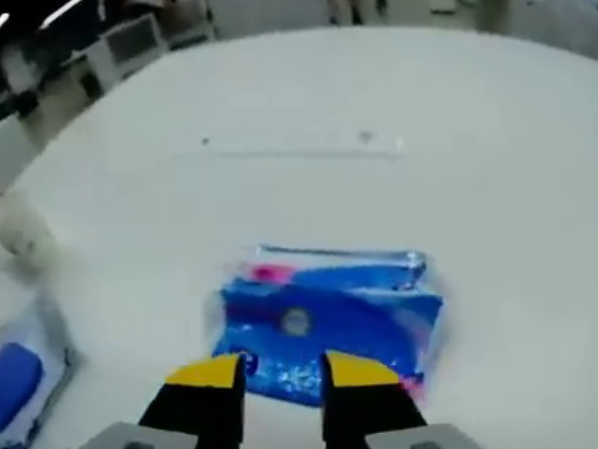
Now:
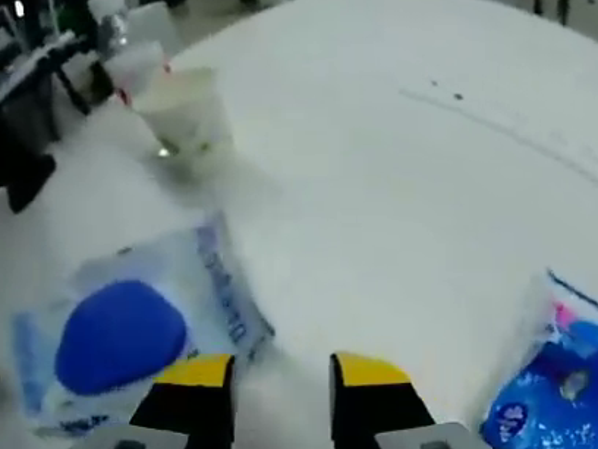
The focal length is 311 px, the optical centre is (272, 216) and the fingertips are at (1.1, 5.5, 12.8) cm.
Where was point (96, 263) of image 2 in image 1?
out of view
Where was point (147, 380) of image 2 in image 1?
[28, 407]
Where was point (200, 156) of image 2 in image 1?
[31, 253]
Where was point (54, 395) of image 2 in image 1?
out of view
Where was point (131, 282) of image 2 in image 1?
[10, 344]
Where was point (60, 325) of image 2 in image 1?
out of view
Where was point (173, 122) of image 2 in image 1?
[7, 233]
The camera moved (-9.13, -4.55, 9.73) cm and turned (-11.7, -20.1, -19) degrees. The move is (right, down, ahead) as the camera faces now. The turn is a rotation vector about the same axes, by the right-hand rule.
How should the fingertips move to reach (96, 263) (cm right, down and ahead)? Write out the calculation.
Same point in image 1: out of view, so can't triangulate
Depth ~ 20.8 cm
Right of the camera ~ -13.5 cm
Down from the camera ~ 3.6 cm
From the fingertips = (right, down, depth) - fingertips = (-13.5, 3.6, 20.8) - (1.1, 5.5, 12.8) = (-14.6, -1.9, 8.0) cm
Would closing now pinch that exact spot? no
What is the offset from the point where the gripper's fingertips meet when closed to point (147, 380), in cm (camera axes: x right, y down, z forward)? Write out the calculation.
Same point in image 1: (28, 407)
Lens distortion: too large to triangulate
Depth ~ 15.2 cm
Right of the camera ~ -7.3 cm
Down from the camera ~ 9.6 cm
From the fingertips = (right, down, depth) - fingertips = (-7.3, 9.6, 15.2) - (1.1, 5.5, 12.8) = (-8.4, 4.1, 2.4) cm
Would closing now pinch that exact spot? no
